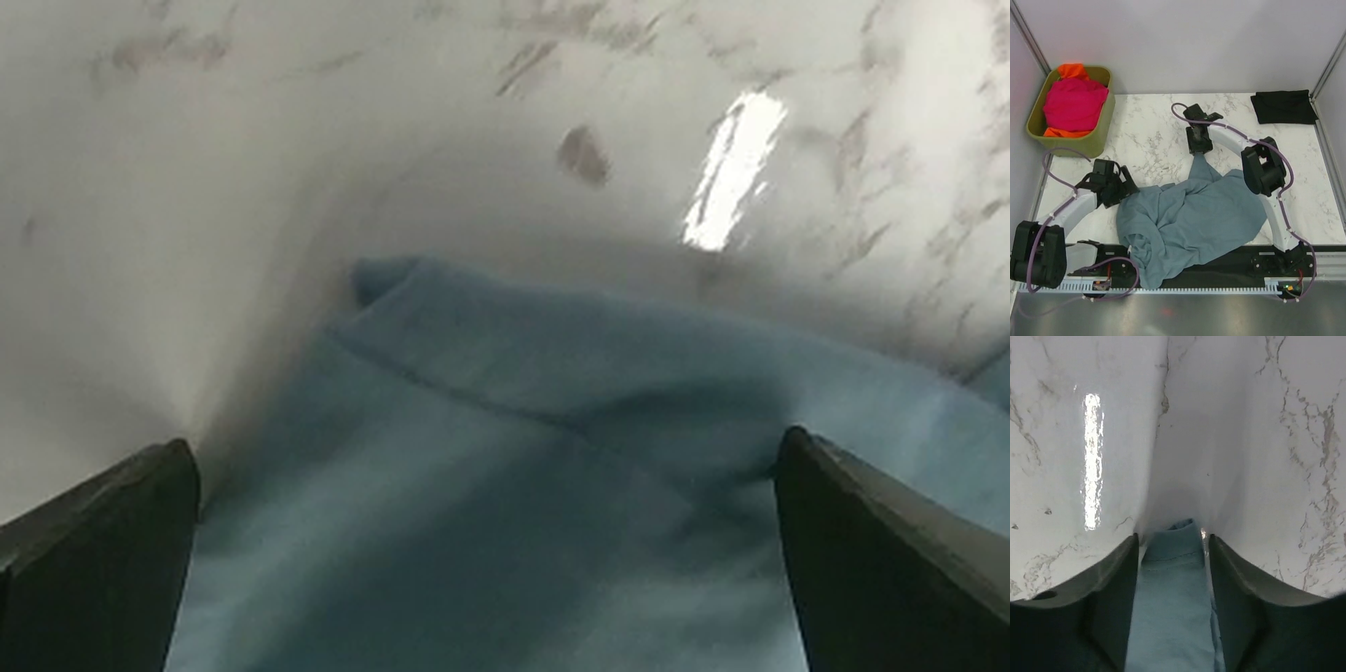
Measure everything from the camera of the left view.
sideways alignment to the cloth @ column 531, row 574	Right 0.008 m.
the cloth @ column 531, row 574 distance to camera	0.157 m.
